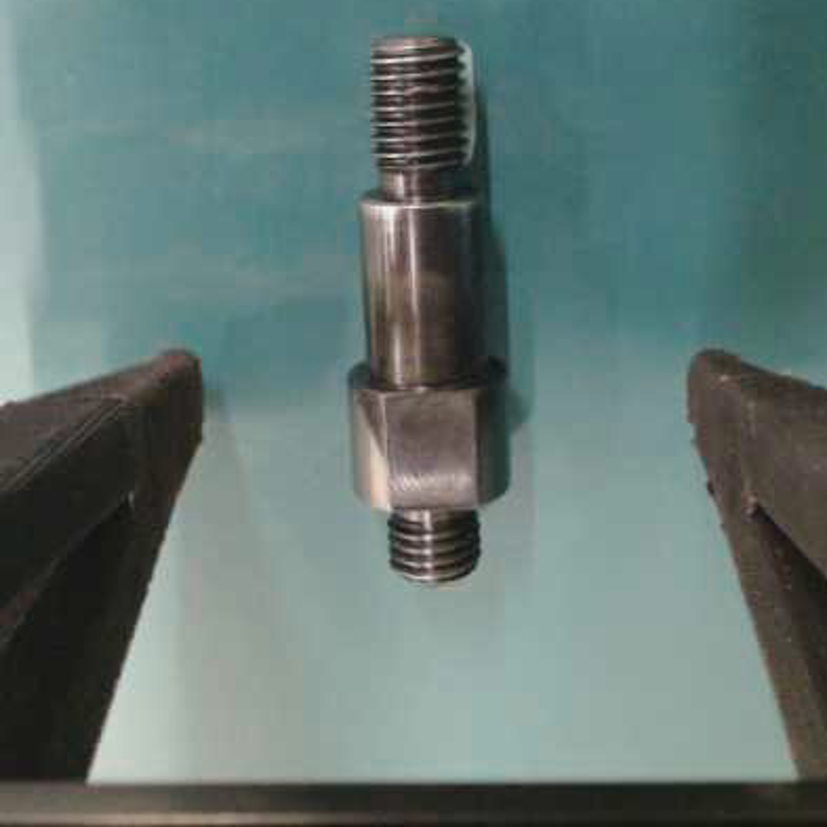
* **the shaft camera range:** 16 cm.
* **true length of the shaft:** 6 cm.
